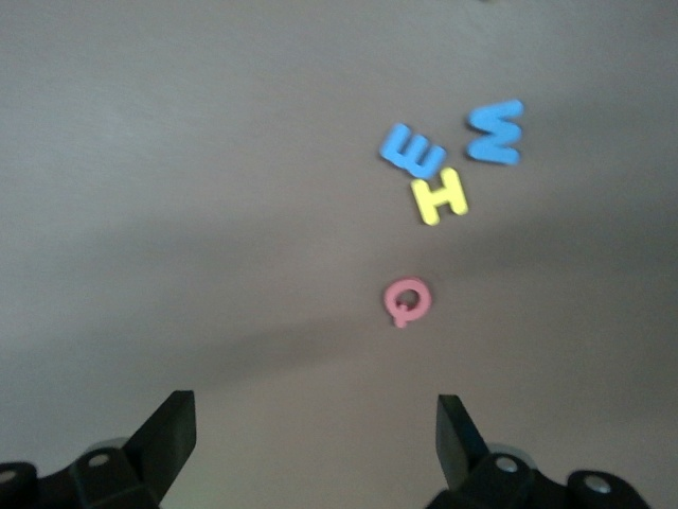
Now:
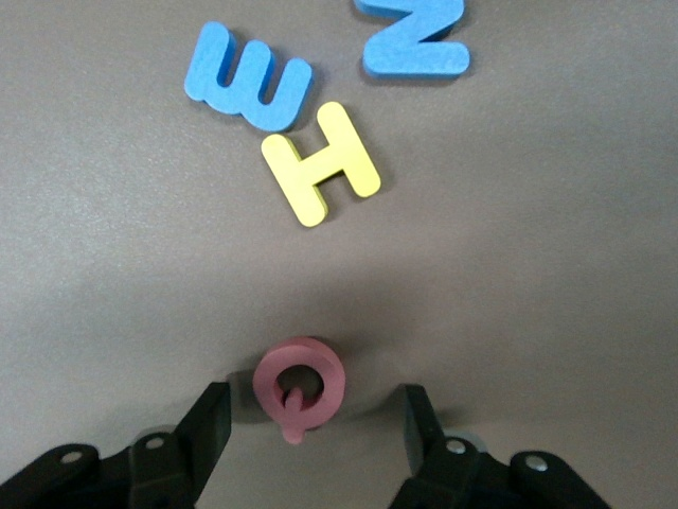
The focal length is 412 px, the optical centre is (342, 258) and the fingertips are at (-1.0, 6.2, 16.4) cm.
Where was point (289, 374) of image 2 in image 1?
[403, 293]
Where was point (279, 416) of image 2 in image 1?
[394, 313]
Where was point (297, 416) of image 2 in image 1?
[403, 314]
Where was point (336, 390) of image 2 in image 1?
[427, 303]
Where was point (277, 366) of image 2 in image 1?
[397, 288]
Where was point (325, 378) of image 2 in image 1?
[422, 297]
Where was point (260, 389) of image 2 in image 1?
[386, 299]
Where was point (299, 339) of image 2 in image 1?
[412, 277]
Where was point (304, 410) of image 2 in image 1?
[407, 312]
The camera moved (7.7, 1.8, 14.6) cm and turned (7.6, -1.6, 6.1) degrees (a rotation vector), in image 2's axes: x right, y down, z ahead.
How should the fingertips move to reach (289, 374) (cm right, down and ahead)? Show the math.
Same point in image 1: (403, 293)
Lens distortion: small
With the camera's turn undone = (403, 293) rotated by (-7.6, 1.6, -6.1) degrees = (423, 342)
Shift in x = 423 - 289 = 134 px
Pixels from centre = 423 - 342 = 81 px
Depth = (focal length · move right - pixels from centre · move ahead) / shift = (412 · 7.7 - 81 · 14.6) / 134 = (3172.4 - 1182.6) / 134 = 1989.8 / 134 = 14.8 cm
Right of the camera = (x - centre x) · depth / focal length = (289 - 342) · 14.8 / 412 = -1.9 cm
Down from the camera = (y - centre y) · depth / focal length = (374 - 258) · 14.8 / 412 = 4.2 cm
From the fingertips = (right, down, depth) - fingertips = (-1.9, 4.2, 14.8) - (-1.0, 6.2, 16.4) = (-0.9, -2.0, -1.6) cm
Is that point where the fingertips would close? no
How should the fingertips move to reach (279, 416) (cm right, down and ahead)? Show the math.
Same point in image 1: (394, 313)
Lens distortion: small
With the camera's turn undone = (394, 313) rotated by (-7.6, 1.6, -6.1) degrees = (416, 363)
Shift in x = 416 - 279 = 137 px
Pixels from centre = 416 - 342 = 74 px
Depth = (focal length · move right - pixels from centre · move ahead) / shift = (412 · 7.7 - 74 · 14.6) / 137 = (3172.4 - 1080.4) / 137 = 2092 / 137 = 15.3 cm
Right of the camera = (x - centre x) · depth / focal length = (279 - 342) · 15.3 / 412 = -2.3 cm
Down from the camera = (y - centre y) · depth / focal length = (416 - 258) · 15.3 / 412 = 5.9 cm
From the fingertips = (right, down, depth) - fingertips = (-2.3, 5.9, 15.3) - (-1.0, 6.2, 16.4) = (-1.3, -0.3, -1.1) cm
Is that point where the fingertips would close? yes
